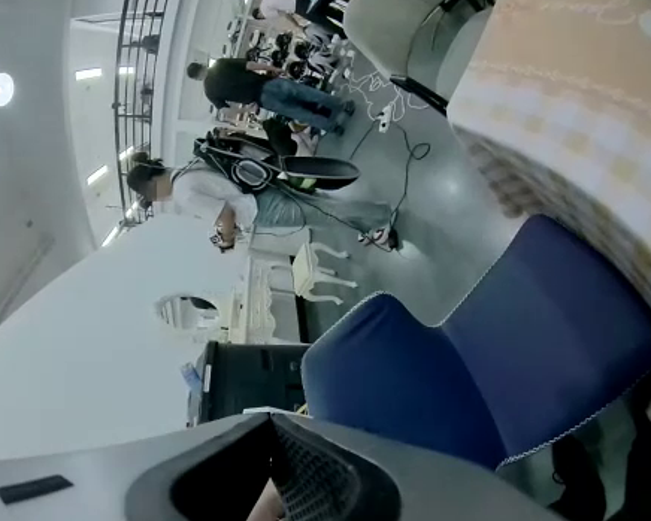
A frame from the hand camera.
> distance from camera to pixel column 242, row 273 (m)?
About 2.469 m from the camera.
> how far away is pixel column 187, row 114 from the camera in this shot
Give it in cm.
The camera is 351.2 cm from pixel column 187, row 114.
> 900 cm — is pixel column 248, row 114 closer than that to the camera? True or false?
true
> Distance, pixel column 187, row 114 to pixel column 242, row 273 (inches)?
138.6 in or so.
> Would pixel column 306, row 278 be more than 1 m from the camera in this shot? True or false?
true
